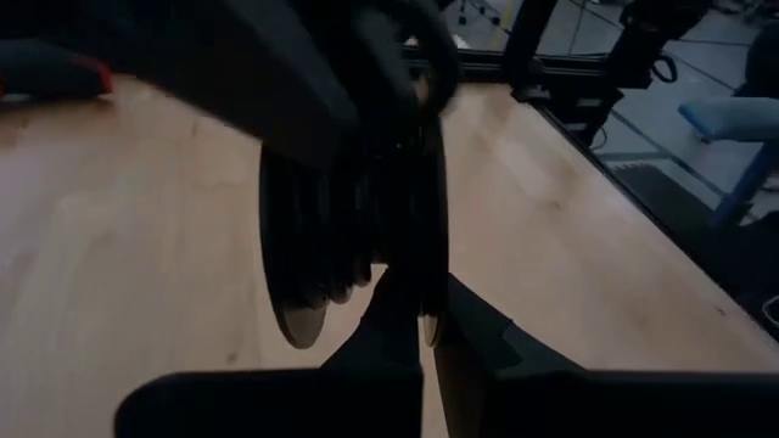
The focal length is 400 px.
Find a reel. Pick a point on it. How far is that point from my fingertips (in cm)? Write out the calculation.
Where the fingertips would meet: pixel (428, 291), depth ≈ 11.0 cm
Reel: pixel (353, 217), depth ≈ 9.1 cm
Forward = object depth - fingertip depth = 9.1 - 11.0 = -1.9 cm
Right of the fingertips ≈ -1.9 cm
Down from the fingertips ≈ -2.0 cm
Distance = √(forward² + right² + down²) = √((-1.9)² + (-1.9)² + (-2.0)²) = 3.3 cm
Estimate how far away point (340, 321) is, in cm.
24.8
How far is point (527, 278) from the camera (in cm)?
30.3
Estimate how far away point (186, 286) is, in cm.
24.7
